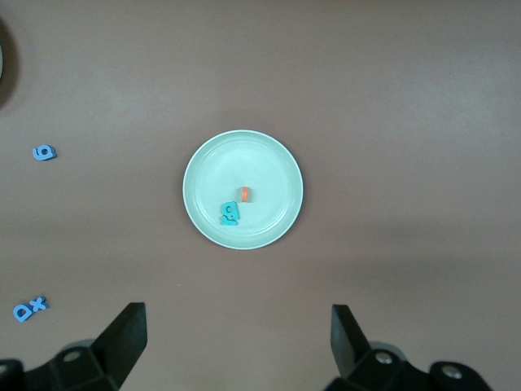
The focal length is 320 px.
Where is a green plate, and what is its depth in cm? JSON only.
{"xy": [236, 159], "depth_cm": 53.1}
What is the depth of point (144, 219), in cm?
55.6
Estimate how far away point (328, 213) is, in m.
0.55
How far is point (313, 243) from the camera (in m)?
0.56
